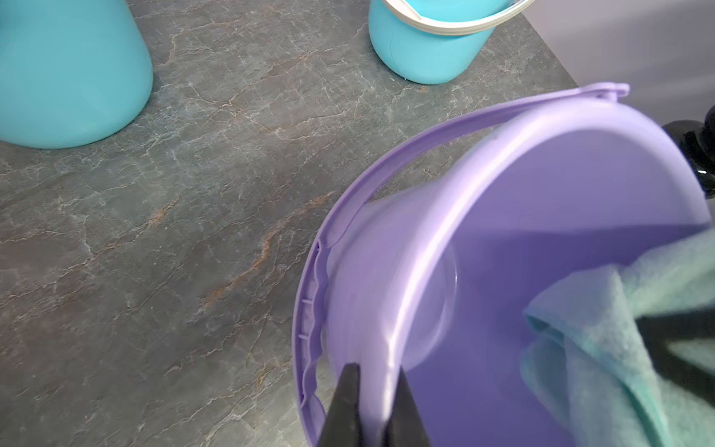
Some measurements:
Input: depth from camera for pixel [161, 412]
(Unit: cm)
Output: 24.4 cm
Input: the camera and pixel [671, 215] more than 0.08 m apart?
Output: Yes
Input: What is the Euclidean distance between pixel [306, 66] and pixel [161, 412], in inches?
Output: 15.8 in
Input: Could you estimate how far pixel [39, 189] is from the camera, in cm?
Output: 28.4 cm
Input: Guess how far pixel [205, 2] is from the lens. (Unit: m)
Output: 0.399 m
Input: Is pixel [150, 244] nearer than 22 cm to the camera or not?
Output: No
